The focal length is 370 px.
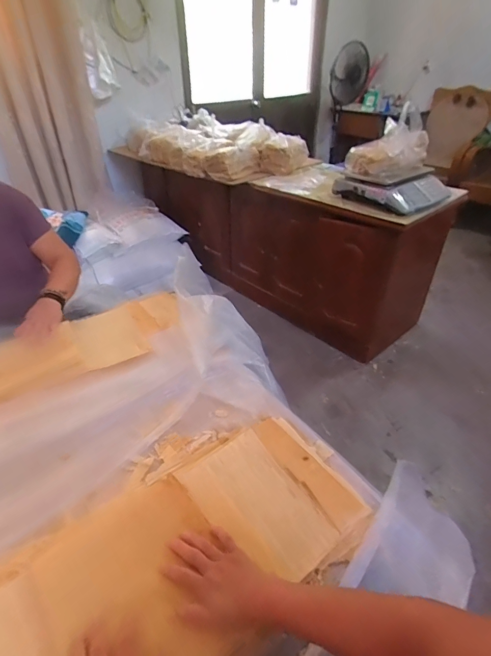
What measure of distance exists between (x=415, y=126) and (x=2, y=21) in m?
1.931

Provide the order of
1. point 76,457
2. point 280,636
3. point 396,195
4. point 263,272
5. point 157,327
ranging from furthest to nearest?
1. point 263,272
2. point 396,195
3. point 157,327
4. point 76,457
5. point 280,636

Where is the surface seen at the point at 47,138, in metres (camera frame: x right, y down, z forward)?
(-1.100, -1.052, 2.034)

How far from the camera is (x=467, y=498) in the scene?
1.219 metres

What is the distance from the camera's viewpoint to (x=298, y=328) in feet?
6.713

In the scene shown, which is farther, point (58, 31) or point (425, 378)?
point (58, 31)

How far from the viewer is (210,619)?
20.17 inches

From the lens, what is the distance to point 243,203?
188.3 centimetres

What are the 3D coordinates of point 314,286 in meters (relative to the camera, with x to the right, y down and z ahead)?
(0.337, -0.201, 1.797)

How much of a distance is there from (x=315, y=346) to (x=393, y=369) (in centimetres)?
38.9

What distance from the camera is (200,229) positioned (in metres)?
2.319

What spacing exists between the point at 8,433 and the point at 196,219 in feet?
5.779

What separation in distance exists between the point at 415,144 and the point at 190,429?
1353mm

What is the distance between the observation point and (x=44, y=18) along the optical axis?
5.929 ft

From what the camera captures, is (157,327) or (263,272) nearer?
(157,327)

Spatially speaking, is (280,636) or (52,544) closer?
(280,636)

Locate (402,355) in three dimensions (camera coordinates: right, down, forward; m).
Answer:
(0.780, 0.135, 1.817)

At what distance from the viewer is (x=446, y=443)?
135.0 cm

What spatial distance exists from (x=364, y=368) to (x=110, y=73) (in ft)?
6.955

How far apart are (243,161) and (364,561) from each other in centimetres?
166.6

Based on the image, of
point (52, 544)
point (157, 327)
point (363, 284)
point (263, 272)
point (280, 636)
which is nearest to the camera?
point (280, 636)

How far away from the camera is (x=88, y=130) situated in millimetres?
2119

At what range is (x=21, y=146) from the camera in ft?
6.397
